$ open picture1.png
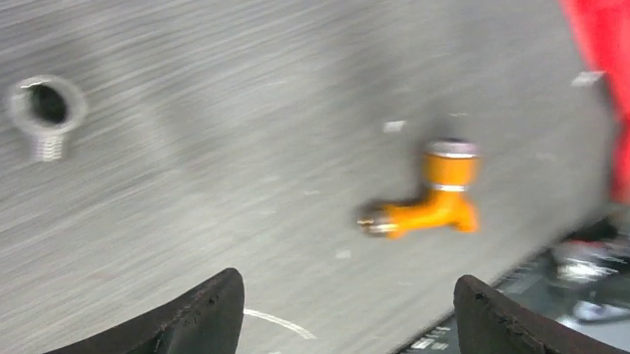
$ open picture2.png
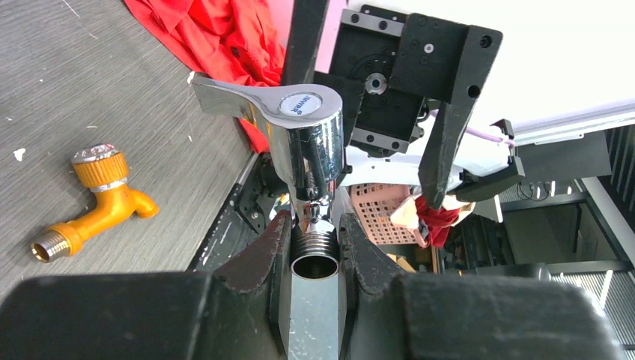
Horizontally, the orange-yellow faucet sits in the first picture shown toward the right.
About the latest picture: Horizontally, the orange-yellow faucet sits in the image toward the left.
